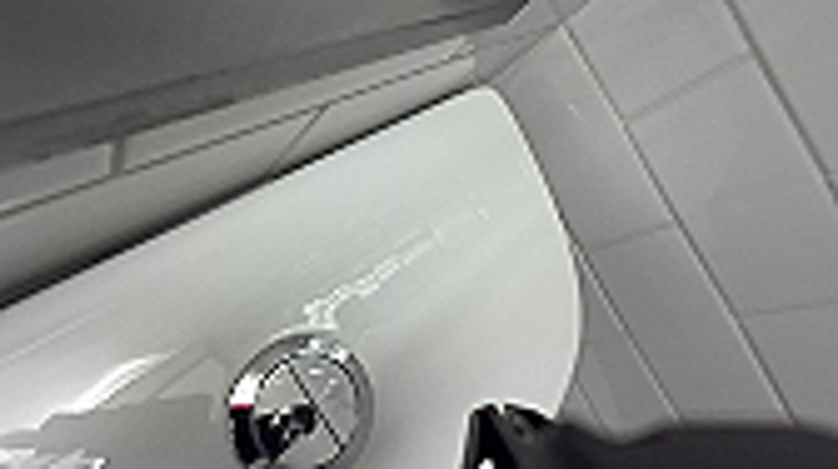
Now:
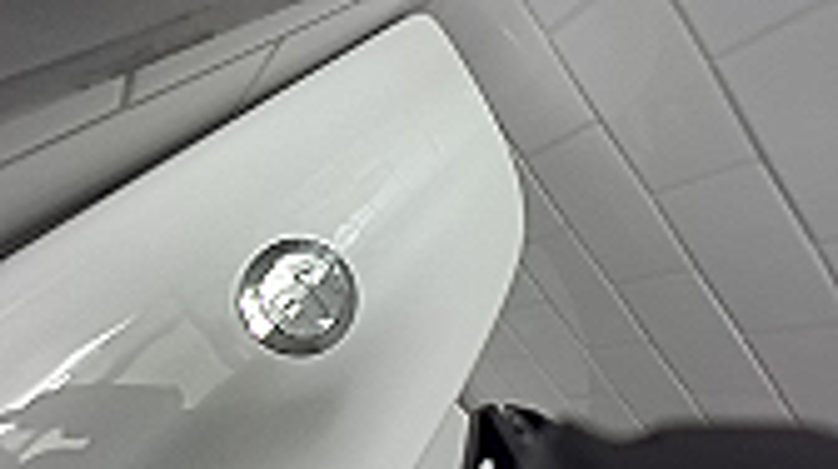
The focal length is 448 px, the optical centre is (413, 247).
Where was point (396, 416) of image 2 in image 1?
out of view
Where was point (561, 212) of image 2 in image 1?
[620, 318]
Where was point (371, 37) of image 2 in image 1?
[430, 107]
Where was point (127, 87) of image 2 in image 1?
[118, 152]
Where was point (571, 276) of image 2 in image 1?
[623, 392]
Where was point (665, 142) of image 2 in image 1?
[760, 260]
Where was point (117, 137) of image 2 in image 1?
[111, 201]
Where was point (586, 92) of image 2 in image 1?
[665, 193]
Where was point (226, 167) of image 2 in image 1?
[244, 239]
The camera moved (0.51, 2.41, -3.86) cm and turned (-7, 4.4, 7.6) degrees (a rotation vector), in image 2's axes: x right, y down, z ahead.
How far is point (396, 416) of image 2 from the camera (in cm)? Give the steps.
Match in image 1: out of view, so can't triangulate
Depth ≈ 23.2 cm
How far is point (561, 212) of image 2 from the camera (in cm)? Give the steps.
Match in image 1: (620, 318)
Lens distortion: small
With the camera's turn undone = (620, 318) rotated by (7, -4.4, -7.6) degrees = (582, 237)
Parallax in y = 237 - 212 = 25 px
Pixels from centre = 237 - 247 = -10 px
Depth = (focal length × move down - pixels from centre × move ahead) / parallax = (448 × 2.41 - (-10) × (-3.86)) / 25 = (1079.68 - 38.6) / 25 = 1041.08 / 25 = 41.6 cm
